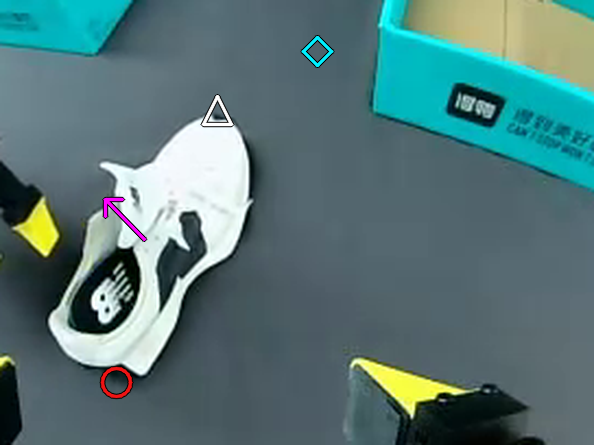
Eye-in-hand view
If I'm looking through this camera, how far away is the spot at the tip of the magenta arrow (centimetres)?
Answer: 50.6
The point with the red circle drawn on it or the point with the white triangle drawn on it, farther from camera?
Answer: point with the white triangle drawn on it
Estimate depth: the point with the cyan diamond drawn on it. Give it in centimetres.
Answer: 55.7
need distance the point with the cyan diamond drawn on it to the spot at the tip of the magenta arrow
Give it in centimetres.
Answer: 32.3
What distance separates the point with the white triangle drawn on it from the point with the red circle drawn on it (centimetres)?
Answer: 33.6
